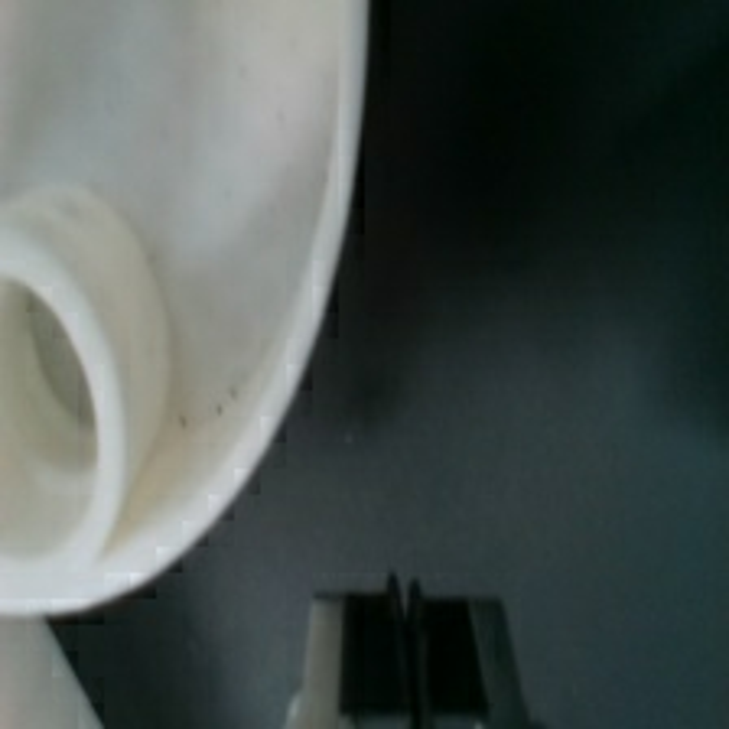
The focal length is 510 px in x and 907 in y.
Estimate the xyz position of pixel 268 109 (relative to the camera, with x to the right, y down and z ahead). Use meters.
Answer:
(-0.017, -0.024, 0.087)

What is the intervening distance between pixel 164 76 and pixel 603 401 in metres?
0.090

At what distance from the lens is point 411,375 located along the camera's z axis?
0.342 feet

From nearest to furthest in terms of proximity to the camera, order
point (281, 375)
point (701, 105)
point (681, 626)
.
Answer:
point (281, 375) → point (701, 105) → point (681, 626)

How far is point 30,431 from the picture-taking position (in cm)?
8.6

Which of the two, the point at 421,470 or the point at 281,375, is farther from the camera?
the point at 421,470

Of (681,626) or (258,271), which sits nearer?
(258,271)

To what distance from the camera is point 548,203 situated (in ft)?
0.321

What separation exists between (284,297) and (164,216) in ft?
0.072

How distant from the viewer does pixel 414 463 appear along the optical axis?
0.108 meters

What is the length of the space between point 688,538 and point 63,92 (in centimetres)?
13.2

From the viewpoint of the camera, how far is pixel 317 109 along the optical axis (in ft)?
0.286

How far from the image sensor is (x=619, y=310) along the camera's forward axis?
102mm

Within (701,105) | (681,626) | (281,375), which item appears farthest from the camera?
(681,626)

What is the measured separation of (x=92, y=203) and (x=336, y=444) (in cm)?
5.1

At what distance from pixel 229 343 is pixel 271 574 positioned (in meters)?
0.035

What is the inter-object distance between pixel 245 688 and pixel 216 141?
7.0 cm

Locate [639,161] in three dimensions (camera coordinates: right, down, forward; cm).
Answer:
(5.1, -2.1, 9.7)

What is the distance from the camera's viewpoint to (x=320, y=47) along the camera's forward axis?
85 millimetres

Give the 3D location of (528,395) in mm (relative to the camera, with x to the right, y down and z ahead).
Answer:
(33, 4, 106)

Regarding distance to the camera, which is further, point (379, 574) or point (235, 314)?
point (379, 574)

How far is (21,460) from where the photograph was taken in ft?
0.270

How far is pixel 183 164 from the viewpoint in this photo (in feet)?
0.290
